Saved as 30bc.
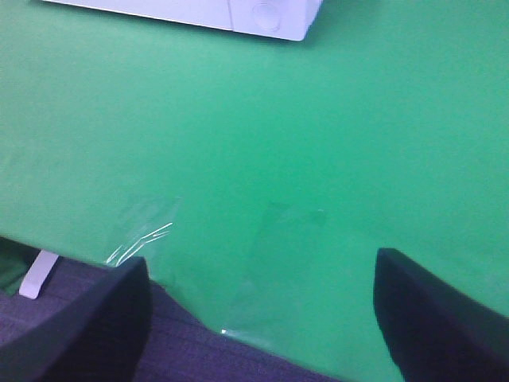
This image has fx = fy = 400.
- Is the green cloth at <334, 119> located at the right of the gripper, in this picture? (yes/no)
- yes
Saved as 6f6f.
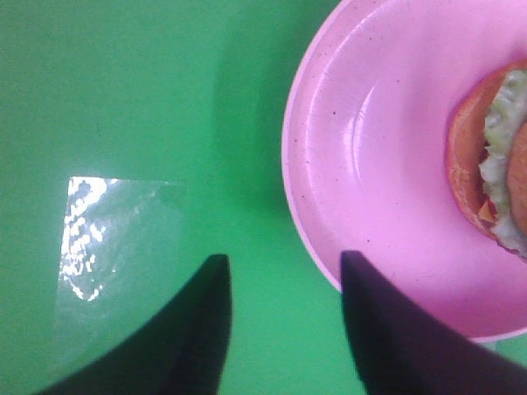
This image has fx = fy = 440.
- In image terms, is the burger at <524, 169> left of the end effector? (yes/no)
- no
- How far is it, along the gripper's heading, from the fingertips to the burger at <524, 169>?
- About 7 cm.
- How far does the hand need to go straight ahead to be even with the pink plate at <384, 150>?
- Around 12 cm forward.
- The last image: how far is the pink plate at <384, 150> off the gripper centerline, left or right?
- Roughly 6 cm right.
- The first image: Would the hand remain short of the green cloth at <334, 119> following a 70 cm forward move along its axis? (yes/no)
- no
